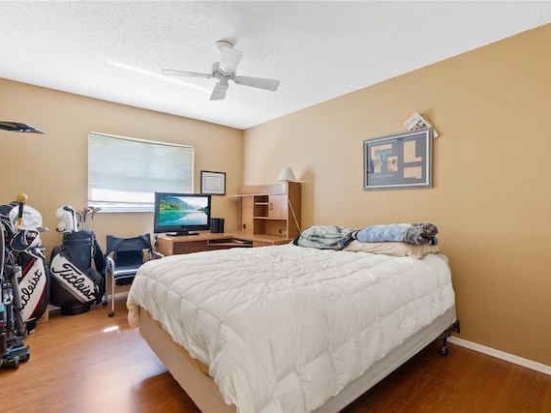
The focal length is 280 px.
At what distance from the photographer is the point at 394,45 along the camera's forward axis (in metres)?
2.36

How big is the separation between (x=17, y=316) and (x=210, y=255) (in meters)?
1.70

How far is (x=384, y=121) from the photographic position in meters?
3.03

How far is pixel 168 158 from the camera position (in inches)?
165

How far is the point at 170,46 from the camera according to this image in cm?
239

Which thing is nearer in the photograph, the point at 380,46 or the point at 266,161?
the point at 380,46

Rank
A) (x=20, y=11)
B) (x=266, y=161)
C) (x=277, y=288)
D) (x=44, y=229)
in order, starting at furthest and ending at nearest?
(x=266, y=161) > (x=44, y=229) > (x=20, y=11) > (x=277, y=288)

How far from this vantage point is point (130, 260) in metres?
3.71

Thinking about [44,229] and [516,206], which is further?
[44,229]

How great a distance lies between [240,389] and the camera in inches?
40.0

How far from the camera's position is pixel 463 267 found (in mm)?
2493

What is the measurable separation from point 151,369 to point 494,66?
3602 millimetres

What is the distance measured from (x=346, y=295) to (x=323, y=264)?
1.89ft

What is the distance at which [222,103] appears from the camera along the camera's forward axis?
3.71m

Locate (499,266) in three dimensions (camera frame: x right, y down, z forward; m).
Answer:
(1.81, 0.49, 2.30)

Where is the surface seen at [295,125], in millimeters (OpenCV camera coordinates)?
(293, -1172, 4080)

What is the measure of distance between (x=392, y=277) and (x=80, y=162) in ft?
12.2

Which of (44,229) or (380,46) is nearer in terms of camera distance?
(380,46)

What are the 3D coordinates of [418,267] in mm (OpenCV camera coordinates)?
(1019, 434, 2019)

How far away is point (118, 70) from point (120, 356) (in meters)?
2.63

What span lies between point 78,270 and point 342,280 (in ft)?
9.69

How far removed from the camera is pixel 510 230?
7.36 feet

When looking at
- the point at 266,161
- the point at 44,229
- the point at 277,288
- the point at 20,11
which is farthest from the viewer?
the point at 266,161
